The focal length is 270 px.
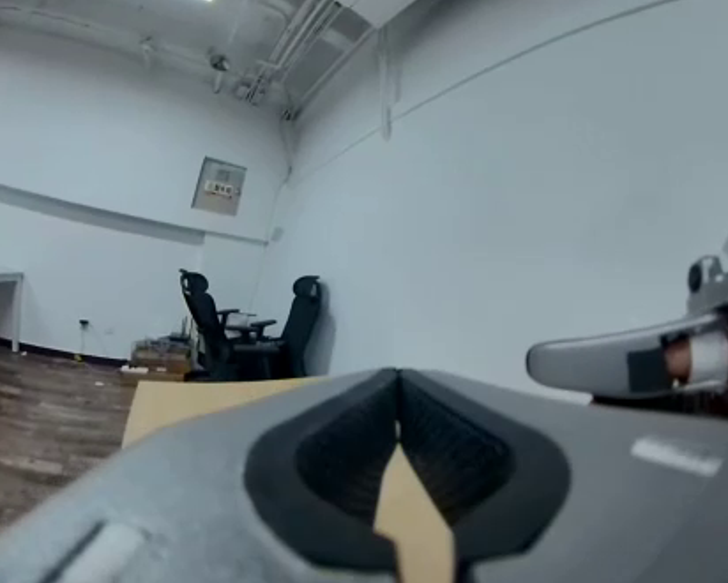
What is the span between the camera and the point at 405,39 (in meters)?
1.29

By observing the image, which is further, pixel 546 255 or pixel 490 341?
pixel 490 341

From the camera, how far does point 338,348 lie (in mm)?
1619

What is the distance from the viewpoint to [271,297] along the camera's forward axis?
8.201ft

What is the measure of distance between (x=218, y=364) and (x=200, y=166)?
1838mm

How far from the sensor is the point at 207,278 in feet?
7.94

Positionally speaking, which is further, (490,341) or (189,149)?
(189,149)

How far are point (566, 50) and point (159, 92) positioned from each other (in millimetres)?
3175

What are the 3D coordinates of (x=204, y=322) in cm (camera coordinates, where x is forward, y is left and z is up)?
(185.5, 117.8, -25.9)

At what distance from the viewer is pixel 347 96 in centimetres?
180.9

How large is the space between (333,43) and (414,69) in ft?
3.13

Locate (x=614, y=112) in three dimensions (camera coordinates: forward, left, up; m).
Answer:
(0.498, -0.774, 0.518)

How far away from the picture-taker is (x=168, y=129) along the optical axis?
1934mm

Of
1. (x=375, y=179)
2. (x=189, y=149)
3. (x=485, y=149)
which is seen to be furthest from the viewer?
(x=189, y=149)

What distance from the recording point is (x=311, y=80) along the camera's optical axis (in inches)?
81.33

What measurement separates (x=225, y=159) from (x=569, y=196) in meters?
2.83

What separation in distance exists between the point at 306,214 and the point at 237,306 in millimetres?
1223

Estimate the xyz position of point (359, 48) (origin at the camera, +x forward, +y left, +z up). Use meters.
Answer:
(1.562, 0.066, 1.891)

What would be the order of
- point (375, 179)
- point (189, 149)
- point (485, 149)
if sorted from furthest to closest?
point (189, 149) → point (375, 179) → point (485, 149)

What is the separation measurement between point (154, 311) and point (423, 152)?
8.730 feet

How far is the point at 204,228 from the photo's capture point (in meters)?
2.32

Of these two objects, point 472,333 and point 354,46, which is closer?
point 472,333

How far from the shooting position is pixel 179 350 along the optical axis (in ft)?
7.11
